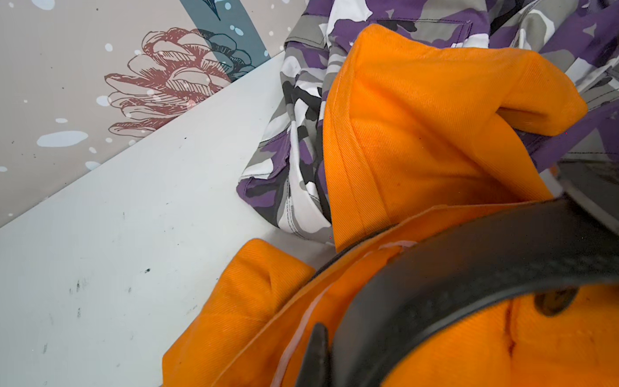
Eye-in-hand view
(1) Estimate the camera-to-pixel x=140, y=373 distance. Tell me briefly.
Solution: Roughly 295 millimeters.
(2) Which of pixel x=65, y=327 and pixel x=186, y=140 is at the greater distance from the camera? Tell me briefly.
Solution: I'd go with pixel x=186, y=140.
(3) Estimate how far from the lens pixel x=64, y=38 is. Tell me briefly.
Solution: 445 millimeters.
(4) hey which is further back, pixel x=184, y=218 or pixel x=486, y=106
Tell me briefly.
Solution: I think pixel x=184, y=218.
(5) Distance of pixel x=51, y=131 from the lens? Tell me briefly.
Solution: 510 millimeters or so.
